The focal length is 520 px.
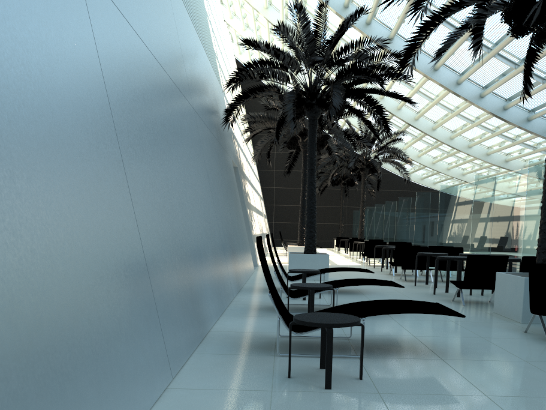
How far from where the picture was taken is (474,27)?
712 centimetres

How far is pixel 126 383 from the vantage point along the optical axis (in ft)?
10.0

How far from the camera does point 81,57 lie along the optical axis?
12.3 feet

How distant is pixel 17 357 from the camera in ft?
6.54

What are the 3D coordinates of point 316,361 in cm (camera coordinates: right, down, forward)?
(41, 146, 475)

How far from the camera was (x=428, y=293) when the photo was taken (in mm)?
10549

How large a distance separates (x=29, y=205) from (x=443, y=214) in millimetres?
14560

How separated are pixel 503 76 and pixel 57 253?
18163 millimetres

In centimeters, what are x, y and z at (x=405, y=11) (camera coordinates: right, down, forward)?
(406, -583, 1712)

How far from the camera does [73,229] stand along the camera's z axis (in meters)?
2.86

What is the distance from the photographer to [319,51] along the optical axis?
13154 mm

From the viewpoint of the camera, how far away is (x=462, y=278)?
14.4m

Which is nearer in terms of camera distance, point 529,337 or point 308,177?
point 529,337

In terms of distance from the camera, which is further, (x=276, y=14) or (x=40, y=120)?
(x=276, y=14)

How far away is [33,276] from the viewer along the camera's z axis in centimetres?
230

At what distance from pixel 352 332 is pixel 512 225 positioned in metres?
7.06

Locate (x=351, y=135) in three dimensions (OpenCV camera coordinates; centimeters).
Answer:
(289, -248, 1981)

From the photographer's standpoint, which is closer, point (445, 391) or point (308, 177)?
point (445, 391)

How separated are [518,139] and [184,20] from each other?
16656 mm

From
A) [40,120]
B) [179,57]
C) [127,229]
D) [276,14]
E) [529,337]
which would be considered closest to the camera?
[40,120]

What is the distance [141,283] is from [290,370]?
4.59 ft

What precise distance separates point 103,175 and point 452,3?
6.96 metres

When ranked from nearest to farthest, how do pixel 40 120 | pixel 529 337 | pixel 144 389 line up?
pixel 40 120 < pixel 144 389 < pixel 529 337
